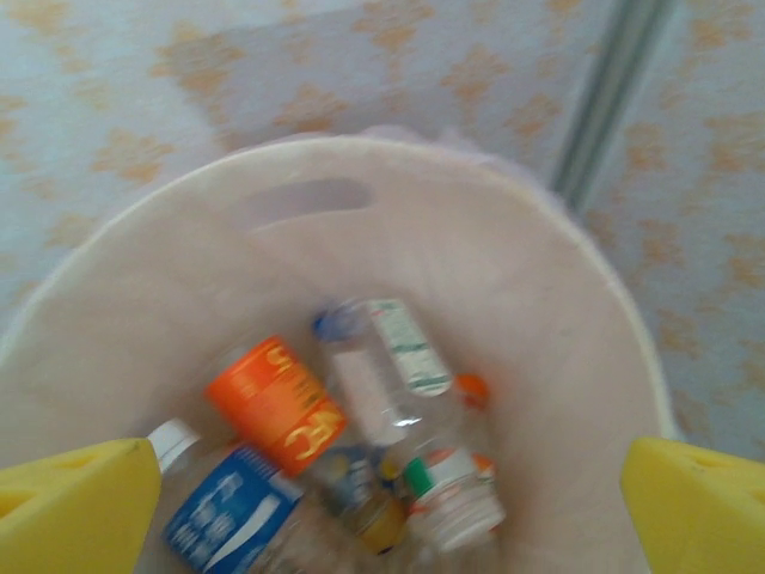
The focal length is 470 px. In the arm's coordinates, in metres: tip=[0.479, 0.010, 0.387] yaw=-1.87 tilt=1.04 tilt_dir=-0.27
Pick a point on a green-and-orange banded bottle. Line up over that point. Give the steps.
Green-and-orange banded bottle: pixel (452, 490)
Going straight down, the gripper lands at: (409, 550)
Error right in the picture ≈ 0.026 m
Error up in the picture ≈ 0.025 m
Picture right, in the arm's axes = (cos(yaw), sin(yaw)) = (cos(-1.87), sin(-1.87)) = (-0.295, -0.956)
Picture up, in the arm's axes = (-sin(yaw), cos(yaw)) = (0.956, -0.295)
Move = error right × picture right + error up × picture up = 0.026 × (-0.295, -0.956) + 0.025 × (0.956, -0.295) = (0.016, -0.032) m
New position = tip + move = (0.479, 0.010) + (0.016, -0.032) = (0.495, -0.022) m
Distance to move = √(0.016² + (-0.032)²) = 0.036 m
Lined up to begin with (within 0.02 m)? 0.036 ≥ 0.02, so no
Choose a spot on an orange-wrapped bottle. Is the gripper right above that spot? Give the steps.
Orange-wrapped bottle: pixel (275, 407)
Going straight down, the gripper lands at: (409, 550)
Error right in the picture ≈ -0.077 m
Error up in the picture ≈ 0.071 m
Picture right, in the arm's axes = (cos(yaw), sin(yaw)) = (cos(-1.87), sin(-1.87)) = (-0.295, -0.956)
Picture up, in the arm's axes = (-sin(yaw), cos(yaw)) = (0.956, -0.295)
Move = error right × picture right + error up × picture up = -0.077 × (-0.295, -0.956) + 0.071 × (0.956, -0.295) = (0.091, 0.053) m
New position = tip + move = (0.479, 0.010) + (0.091, 0.053) = (0.570, 0.063) m
Distance to move = √(0.091² + 0.053²) = 0.105 m
Lined up (within 0.02 m)? 0.105 ≥ 0.02, so no
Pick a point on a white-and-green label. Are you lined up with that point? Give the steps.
White-and-green label: pixel (409, 347)
Going straight down, the gripper lands at: (409, 550)
Error right in the picture ≈ 0.004 m
Error up in the picture ≈ 0.110 m
Picture right, in the arm's axes = (cos(yaw), sin(yaw)) = (cos(-1.87), sin(-1.87)) = (-0.295, -0.956)
Picture up, in the arm's axes = (-sin(yaw), cos(yaw)) = (0.956, -0.295)
Move = error right × picture right + error up × picture up = 0.004 × (-0.295, -0.956) + 0.110 × (0.956, -0.295) = (0.104, -0.036) m
New position = tip + move = (0.479, 0.010) + (0.104, -0.036) = (0.583, -0.026) m
Distance to move = √(0.104² + (-0.036)²) = 0.110 m
Lined up (within 0.02 m)? 0.110 ≥ 0.02, so no
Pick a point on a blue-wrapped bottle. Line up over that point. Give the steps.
Blue-wrapped bottle: pixel (233, 514)
Going straight down, the gripper lands at: (409, 550)
Error right in the picture ≈ -0.088 m
Error up in the picture ≈ 0.011 m
Picture right, in the arm's axes = (cos(yaw), sin(yaw)) = (cos(-1.87), sin(-1.87)) = (-0.295, -0.956)
Picture up, in the arm's axes = (-sin(yaw), cos(yaw)) = (0.956, -0.295)
Move = error right × picture right + error up × picture up = -0.088 × (-0.295, -0.956) + 0.011 × (0.956, -0.295) = (0.036, 0.081) m
New position = tip + move = (0.479, 0.010) + (0.036, 0.081) = (0.515, 0.091) m
Distance to move = √(0.036² + 0.081²) = 0.089 m
Lined up to begin with (within 0.02 m)? 0.089 ≥ 0.02, so no
